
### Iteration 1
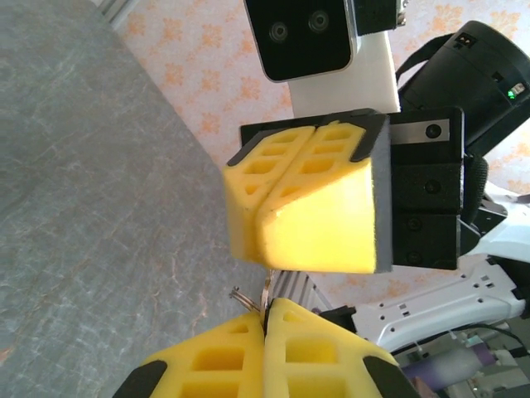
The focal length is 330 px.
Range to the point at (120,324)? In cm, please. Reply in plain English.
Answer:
From the lens, the point at (120,324) is about 33.7 cm away.
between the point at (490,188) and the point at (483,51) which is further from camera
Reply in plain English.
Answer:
Measured from the camera, the farther of the point at (490,188) and the point at (483,51) is the point at (490,188).
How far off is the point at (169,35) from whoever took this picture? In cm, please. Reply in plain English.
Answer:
From the viewpoint of this photo, the point at (169,35) is 73.7 cm away.

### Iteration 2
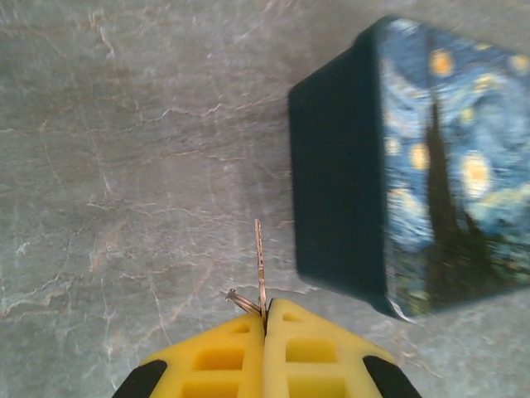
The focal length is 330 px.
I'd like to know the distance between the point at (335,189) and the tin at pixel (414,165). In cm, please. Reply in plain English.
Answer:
The straight-line distance between the point at (335,189) and the tin at pixel (414,165) is 3.6 cm.
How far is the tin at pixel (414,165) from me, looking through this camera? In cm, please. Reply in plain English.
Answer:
The camera sees the tin at pixel (414,165) at a depth of 13.6 cm.

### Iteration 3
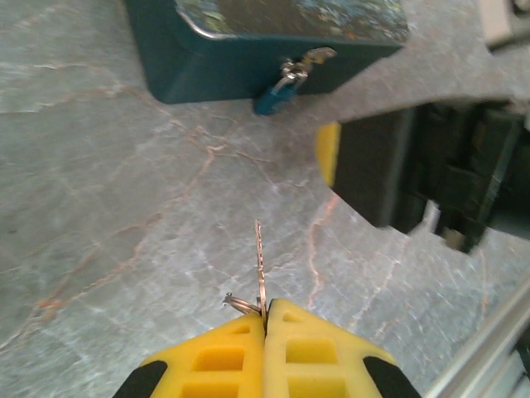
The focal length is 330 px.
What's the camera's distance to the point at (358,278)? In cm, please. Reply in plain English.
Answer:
The estimated depth of the point at (358,278) from the camera is 26.0 cm.
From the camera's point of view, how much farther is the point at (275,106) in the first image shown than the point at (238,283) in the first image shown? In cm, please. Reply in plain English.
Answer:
The extra depth of the point at (275,106) in the first image shown over the point at (238,283) in the first image shown is 16.0 cm.
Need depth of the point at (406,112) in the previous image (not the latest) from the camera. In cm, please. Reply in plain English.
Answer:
The point at (406,112) in the previous image (not the latest) sits 13.6 cm from the camera.
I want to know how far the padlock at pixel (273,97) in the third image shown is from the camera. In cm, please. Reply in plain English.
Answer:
The photo places the padlock at pixel (273,97) in the third image shown at a depth of 22.3 cm.
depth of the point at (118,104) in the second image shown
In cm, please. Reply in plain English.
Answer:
From the look of it, the point at (118,104) in the second image shown is 15.7 cm from the camera.
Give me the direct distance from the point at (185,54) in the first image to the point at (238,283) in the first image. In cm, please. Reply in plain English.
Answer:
The vector from the point at (185,54) in the first image to the point at (238,283) in the first image has a length of 52.5 cm.
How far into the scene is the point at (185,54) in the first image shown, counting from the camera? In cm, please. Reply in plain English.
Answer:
In camera coordinates, the point at (185,54) in the first image shown has a depth of 73.8 cm.
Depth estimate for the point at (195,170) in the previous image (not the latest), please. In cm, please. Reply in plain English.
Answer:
The camera sees the point at (195,170) in the previous image (not the latest) at a depth of 17.2 cm.
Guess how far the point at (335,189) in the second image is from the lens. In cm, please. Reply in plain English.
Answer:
From the lens, the point at (335,189) in the second image is about 15.7 cm away.
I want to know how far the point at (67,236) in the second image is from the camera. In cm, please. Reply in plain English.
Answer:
The camera sees the point at (67,236) in the second image at a depth of 14.5 cm.
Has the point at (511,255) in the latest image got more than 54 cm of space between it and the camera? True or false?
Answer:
false
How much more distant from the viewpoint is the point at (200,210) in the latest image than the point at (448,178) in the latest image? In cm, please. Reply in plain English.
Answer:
The extra depth of the point at (200,210) in the latest image over the point at (448,178) in the latest image is 7.3 cm.
